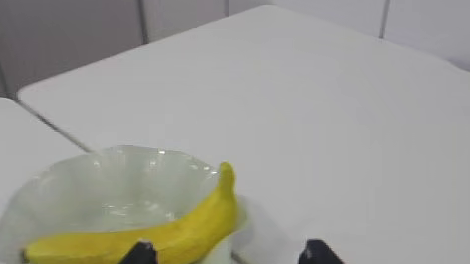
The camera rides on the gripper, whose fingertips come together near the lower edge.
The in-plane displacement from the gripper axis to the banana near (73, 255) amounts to 12.8 centimetres to the left and 18.1 centimetres down.
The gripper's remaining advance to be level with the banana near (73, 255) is 25.1 centimetres.
